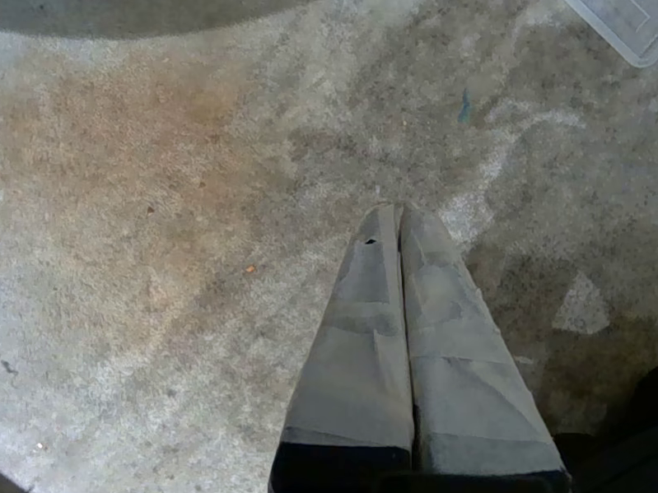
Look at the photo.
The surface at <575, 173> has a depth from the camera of 49.9 cm.
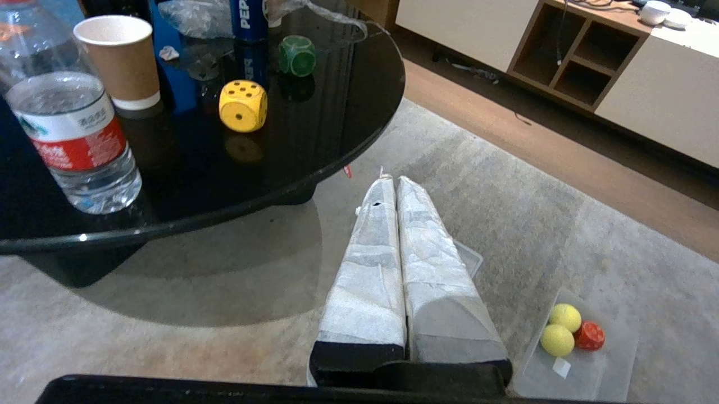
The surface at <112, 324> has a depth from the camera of 71.4 cm.
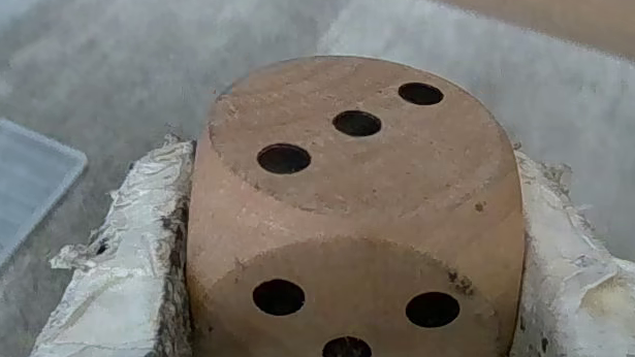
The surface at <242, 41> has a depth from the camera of 107.3 cm.
